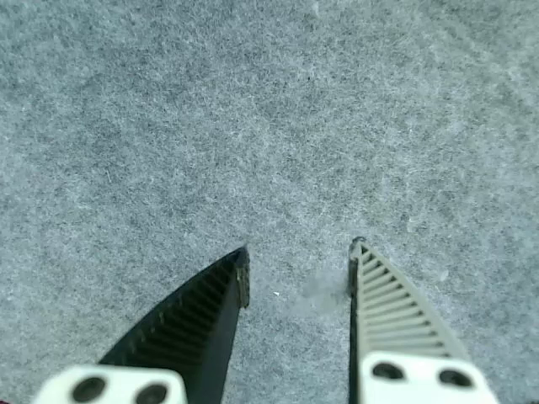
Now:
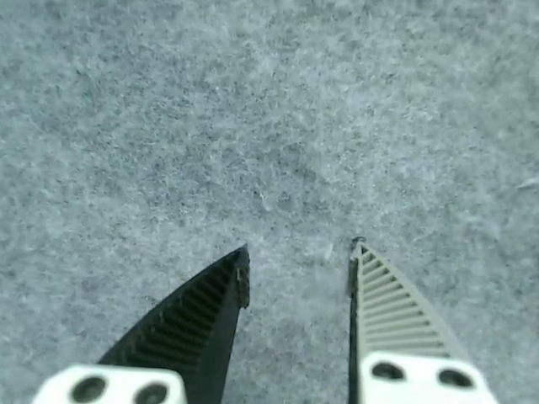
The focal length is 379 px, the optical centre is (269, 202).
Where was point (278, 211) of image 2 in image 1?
[413, 234]
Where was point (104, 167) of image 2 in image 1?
[296, 157]
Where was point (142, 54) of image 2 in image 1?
[365, 84]
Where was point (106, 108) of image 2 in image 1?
[318, 114]
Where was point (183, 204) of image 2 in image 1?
[345, 206]
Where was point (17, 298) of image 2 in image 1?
[180, 232]
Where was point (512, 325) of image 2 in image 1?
[532, 357]
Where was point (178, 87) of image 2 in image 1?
[382, 118]
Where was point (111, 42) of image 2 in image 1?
[345, 65]
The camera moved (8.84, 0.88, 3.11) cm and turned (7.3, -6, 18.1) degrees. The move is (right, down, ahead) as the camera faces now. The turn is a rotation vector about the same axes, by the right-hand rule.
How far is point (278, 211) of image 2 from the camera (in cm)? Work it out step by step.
Match in image 1: (413, 234)
Lens distortion: small
Corrected for the turn = (413, 234) rotated by (-7.3, 6, -18.1) degrees = (473, 229)
Shift in x = 473 - 278 = 195 px
Pixels from centre = 473 - 269 = 204 px
Depth = (focal length * move right - pixels from centre * move ahead) / shift = (379 * 8.84 - 204 * 3.11) / 195 = (3350.36 - 634.44) / 195 = 2715.92 / 195 = 13.9 cm
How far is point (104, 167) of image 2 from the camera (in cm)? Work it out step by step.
Match in image 1: (296, 157)
Lens distortion: small
Corrected for the turn = (296, 157) rotated by (-7.3, 6, -18.1) degrees = (327, 192)
Shift in x = 327 - 104 = 223 px
Pixels from centre = 327 - 269 = 58 px
Depth = (focal length * move right - pixels from centre * move ahead) / shift = (379 * 8.84 - 58 * 3.11) / 223 = (3350.36 - 180.38) / 223 = 3169.98 / 223 = 14.2 cm
